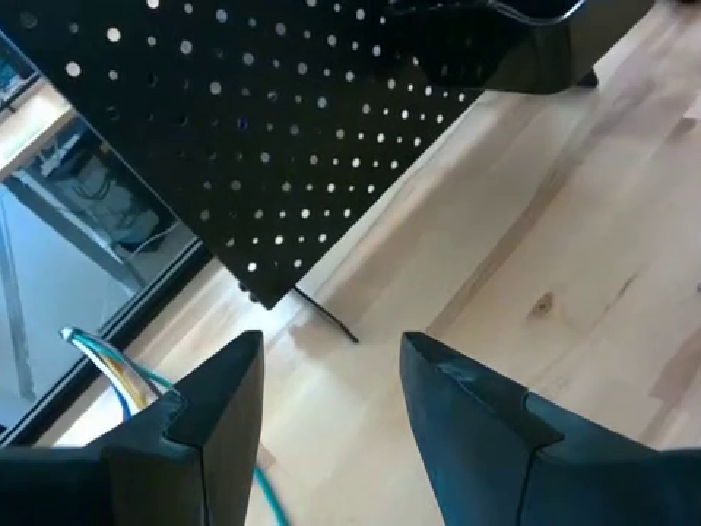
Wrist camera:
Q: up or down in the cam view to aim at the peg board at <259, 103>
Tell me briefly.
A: Should be up.
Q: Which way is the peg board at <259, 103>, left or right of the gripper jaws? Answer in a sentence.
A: Pretty sure it's left.
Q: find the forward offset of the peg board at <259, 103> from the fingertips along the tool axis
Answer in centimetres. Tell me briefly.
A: Close to 19.2cm.
